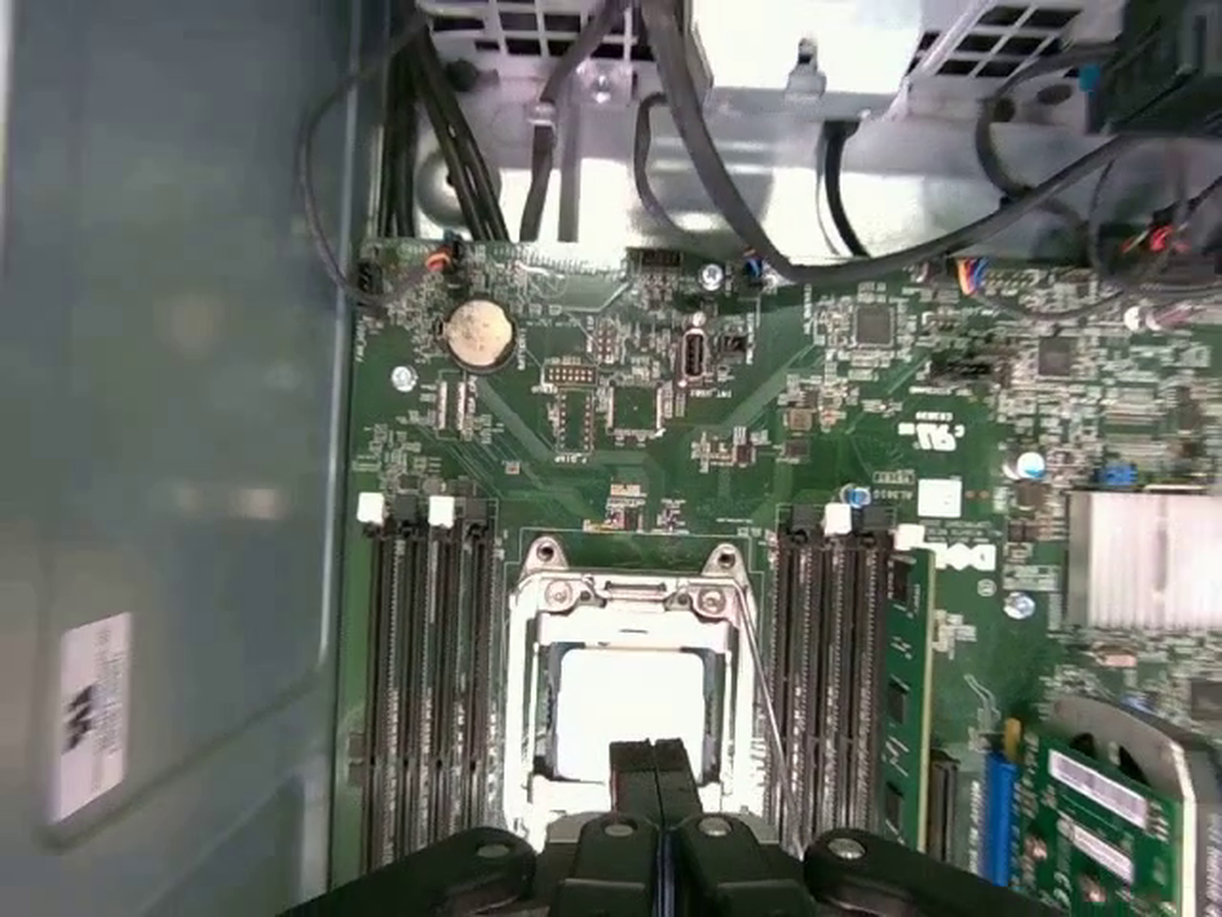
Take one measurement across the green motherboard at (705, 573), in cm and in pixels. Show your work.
Physical size ≈ 23.0 cm
Opposite edges: (344, 561), (1099, 588)
Apparent size = √((1099 - 344)² + (588 - 561)²) = 755 px
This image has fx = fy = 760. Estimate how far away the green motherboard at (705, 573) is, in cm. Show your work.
Distance = focal length × physical size / apparent size = 760 × 23.0 / 755 = 23.2 cm
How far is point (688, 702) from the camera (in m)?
0.23
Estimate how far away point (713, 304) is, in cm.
23.7
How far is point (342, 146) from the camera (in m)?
0.23
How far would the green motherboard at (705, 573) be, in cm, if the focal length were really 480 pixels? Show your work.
Distance = focal length × physical size / apparent size = 480 × 23.0 / 755 = 14.6 cm
